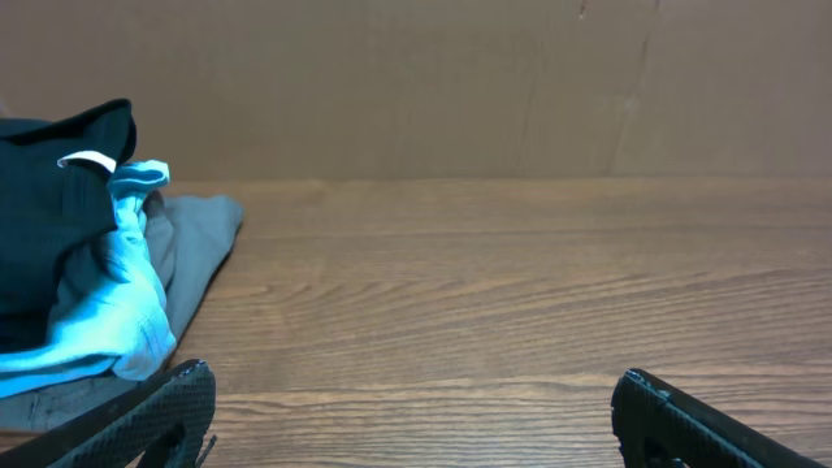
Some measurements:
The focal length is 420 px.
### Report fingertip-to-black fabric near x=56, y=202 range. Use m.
0.295

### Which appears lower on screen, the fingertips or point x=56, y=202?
the fingertips

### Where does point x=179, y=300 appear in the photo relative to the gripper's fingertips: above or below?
above

